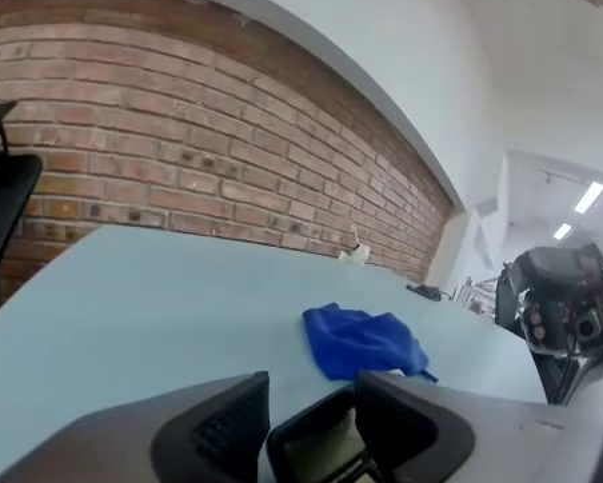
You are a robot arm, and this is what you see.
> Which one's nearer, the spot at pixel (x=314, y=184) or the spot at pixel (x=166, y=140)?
spot at pixel (x=166, y=140)
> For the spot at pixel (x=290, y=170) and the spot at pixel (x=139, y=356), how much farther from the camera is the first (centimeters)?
56.6
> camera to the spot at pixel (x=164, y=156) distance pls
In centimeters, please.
47.5
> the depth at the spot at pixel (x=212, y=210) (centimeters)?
58.1
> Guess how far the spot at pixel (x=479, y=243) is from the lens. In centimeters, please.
156.7
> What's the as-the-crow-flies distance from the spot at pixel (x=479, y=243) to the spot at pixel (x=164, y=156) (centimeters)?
234.8
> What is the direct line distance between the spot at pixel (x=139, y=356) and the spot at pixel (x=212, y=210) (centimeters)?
51.0
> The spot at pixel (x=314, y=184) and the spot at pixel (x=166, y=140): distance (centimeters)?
49.8
